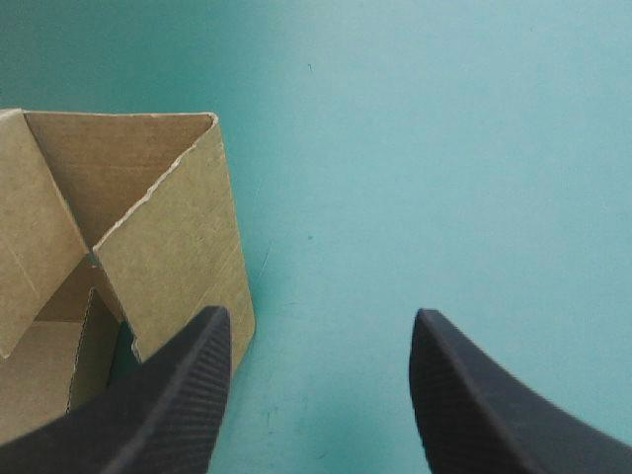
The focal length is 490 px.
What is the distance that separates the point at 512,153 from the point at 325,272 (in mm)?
190

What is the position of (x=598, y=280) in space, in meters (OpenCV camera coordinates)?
(0.216, 0.051, 0.375)

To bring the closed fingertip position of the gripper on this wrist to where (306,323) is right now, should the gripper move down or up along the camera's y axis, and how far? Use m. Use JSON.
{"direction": "down", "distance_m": 0.050}

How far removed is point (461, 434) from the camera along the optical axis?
3.42 inches

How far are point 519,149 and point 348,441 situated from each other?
0.896ft

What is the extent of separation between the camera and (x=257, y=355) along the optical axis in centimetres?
36.1

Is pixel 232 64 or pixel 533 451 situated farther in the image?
pixel 232 64

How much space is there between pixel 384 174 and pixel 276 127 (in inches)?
4.15

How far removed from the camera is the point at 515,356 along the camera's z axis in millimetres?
357

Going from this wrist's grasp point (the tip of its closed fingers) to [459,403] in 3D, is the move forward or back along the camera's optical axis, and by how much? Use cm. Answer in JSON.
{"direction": "back", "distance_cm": 3.5}

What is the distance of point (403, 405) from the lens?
1.141 ft

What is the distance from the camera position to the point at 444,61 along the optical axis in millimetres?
456

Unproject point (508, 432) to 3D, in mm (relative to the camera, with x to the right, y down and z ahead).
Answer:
(28, 31, 71)

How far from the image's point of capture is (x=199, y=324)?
0.347 feet

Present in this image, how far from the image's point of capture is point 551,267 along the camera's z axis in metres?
0.380

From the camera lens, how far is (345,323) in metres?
0.369

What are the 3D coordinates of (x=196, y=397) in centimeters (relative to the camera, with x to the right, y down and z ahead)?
(-2.3, 3.5, 9.3)

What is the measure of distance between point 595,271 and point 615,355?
63 millimetres

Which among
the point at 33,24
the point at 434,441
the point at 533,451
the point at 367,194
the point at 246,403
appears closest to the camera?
the point at 533,451

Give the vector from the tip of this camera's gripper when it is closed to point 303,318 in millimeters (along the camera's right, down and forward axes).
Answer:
(-10, 47, 247)

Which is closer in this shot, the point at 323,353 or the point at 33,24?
the point at 323,353

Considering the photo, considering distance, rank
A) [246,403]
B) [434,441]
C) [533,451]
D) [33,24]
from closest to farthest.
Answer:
[533,451] < [434,441] < [246,403] < [33,24]

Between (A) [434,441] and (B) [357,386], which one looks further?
(B) [357,386]

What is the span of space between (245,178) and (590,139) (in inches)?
11.67

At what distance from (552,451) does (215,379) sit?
67 millimetres

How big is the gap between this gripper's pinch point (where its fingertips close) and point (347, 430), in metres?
0.252

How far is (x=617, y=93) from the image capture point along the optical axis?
43.6 centimetres
